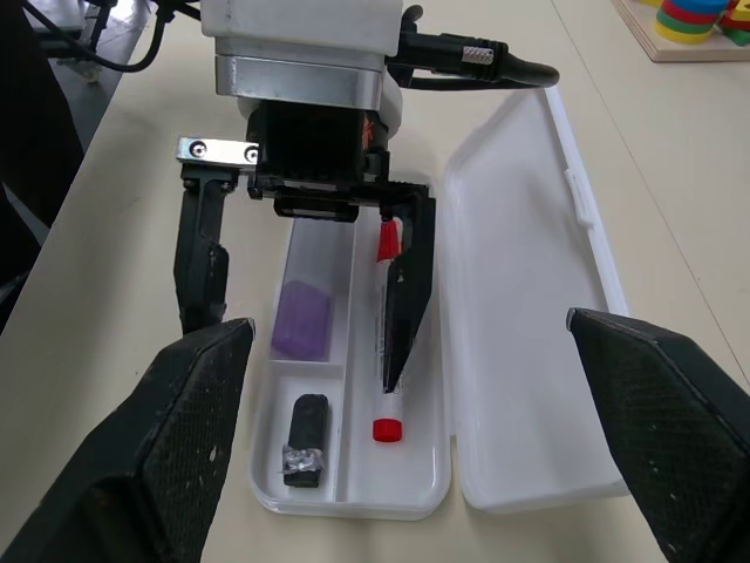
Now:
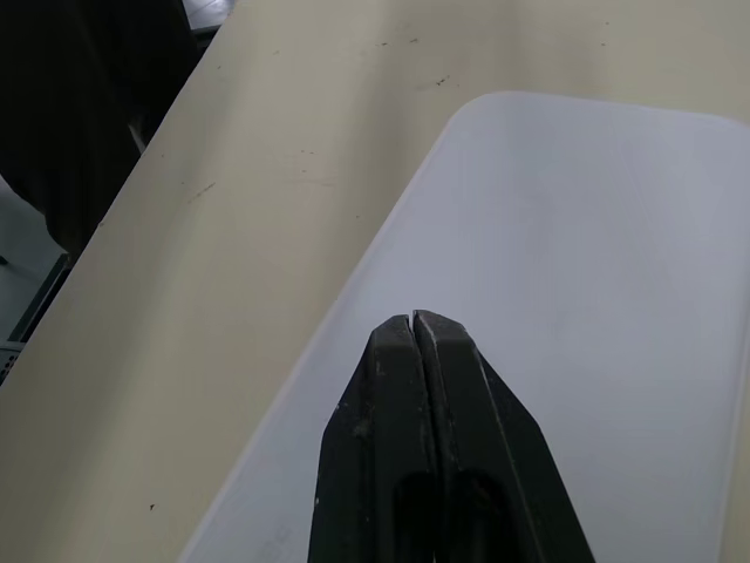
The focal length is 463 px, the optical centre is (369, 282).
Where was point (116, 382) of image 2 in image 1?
[93, 316]
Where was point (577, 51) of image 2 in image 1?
hidden
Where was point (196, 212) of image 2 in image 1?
[127, 214]
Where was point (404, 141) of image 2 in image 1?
hidden
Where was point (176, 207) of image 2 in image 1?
[110, 210]
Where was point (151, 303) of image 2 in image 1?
[107, 270]
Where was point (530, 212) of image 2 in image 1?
hidden
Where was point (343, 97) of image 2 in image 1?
hidden
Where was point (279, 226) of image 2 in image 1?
hidden
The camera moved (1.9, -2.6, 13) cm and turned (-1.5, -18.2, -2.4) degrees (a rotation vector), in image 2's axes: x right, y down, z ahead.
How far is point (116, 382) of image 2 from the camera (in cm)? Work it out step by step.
Same point in image 1: (93, 316)
Lens distortion: small
Without the rotation = (93, 316) rotated by (1.5, 18.2, 2.4) degrees = (265, 293)
Parallax in x = 265 − 116 = 149 px
Pixels from centre = 265 − 369 = -104 px
Depth = (focal length × move right − pixels from centre × move ahead) / parallax = (463 × 1.9 − (-104) × 13) / 149 = (879.7 − (-1352)) / 149 = 2231.7 / 149 = 15.0 cm
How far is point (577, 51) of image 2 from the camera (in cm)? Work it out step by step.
Same point in image 1: hidden, so can't triangulate
Estimated depth ≈ 20.1 cm
